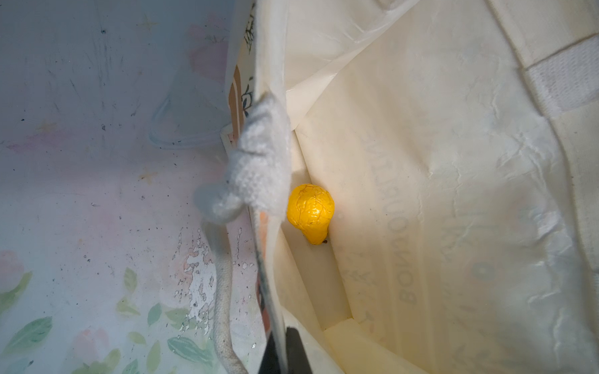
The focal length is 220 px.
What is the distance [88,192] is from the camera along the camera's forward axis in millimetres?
274

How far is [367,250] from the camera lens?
0.935 ft

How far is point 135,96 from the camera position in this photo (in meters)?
0.312

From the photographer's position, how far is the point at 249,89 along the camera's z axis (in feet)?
0.291

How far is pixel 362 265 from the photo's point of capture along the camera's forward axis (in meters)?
0.292

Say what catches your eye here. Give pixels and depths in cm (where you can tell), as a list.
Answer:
- strap handle [223,295]
- yellow fruit [310,212]: 28.8 cm

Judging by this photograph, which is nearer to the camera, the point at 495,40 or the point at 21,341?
the point at 495,40

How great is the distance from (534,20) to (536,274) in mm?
166

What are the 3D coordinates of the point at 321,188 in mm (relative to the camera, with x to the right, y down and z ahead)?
(28, 3, 305)

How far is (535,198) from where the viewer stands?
0.600ft

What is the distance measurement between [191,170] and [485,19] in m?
0.328

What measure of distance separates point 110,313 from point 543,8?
46.7 cm

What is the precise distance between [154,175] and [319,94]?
0.243m

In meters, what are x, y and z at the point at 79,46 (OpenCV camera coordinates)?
(-0.303, -0.180, 0.300)

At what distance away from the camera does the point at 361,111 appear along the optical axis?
242mm

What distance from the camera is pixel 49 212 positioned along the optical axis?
25.8 centimetres

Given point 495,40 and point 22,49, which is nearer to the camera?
point 495,40

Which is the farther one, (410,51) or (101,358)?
(101,358)
